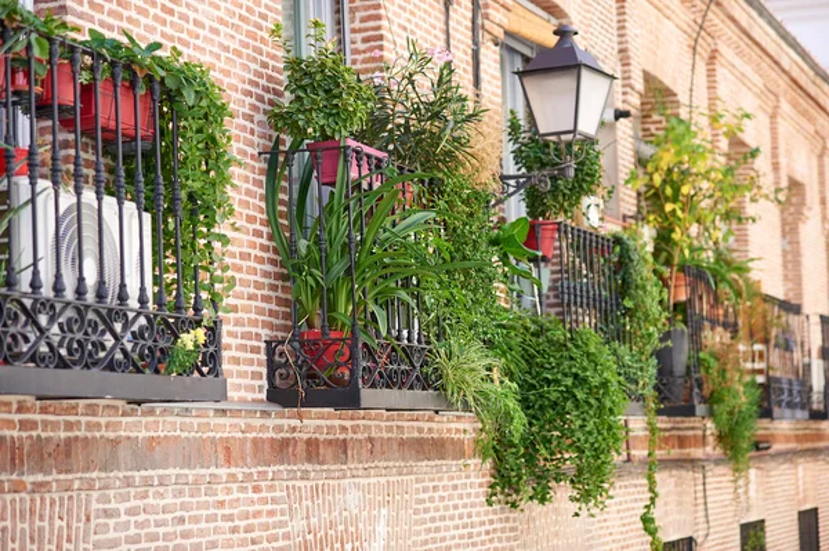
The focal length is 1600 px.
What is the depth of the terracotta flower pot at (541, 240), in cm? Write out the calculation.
Edges: (551, 220), (542, 258)
Actual span: about 28.6 cm
Span in pixels = sqrt((551 - 542)^2 + (258 - 220)^2) = 39 px
Distance from the camera = focal length * actual span / span in pixels = 1600 * 28.6 / 39 = 1173.3 cm
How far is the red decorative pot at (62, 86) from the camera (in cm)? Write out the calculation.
Edges: (60, 61), (60, 106)
Actual span: about 18.5 cm
Span in pixels = 106 - 61 = 45 px
Distance from the camera = focal length * actual span / span in pixels = 1600 * 18.5 / 45 = 657.8 cm
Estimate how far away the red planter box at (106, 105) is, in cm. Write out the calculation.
Edges: (61, 120), (151, 139)
Actual span: about 39.8 cm
Span in pixels = sqrt((151 - 61)^2 + (139 - 120)^2) = 92 px
Distance from the camera = focal length * actual span / span in pixels = 1600 * 39.8 / 92 = 692.2 cm
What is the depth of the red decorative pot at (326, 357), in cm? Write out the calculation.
Edges: (335, 331), (335, 385)
Actual span: about 28.5 cm
Span in pixels = 385 - 331 = 54 px
Distance from the camera = focal length * actual span / span in pixels = 1600 * 28.5 / 54 = 844.4 cm
